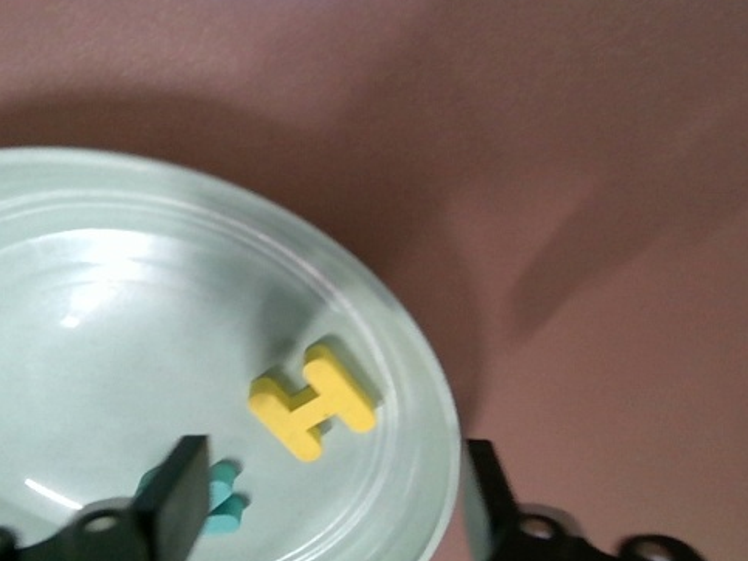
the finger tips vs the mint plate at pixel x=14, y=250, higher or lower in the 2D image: lower
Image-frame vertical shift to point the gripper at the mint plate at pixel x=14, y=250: up
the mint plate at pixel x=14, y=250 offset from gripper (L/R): left: 88 mm
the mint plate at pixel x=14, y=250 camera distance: 162 mm
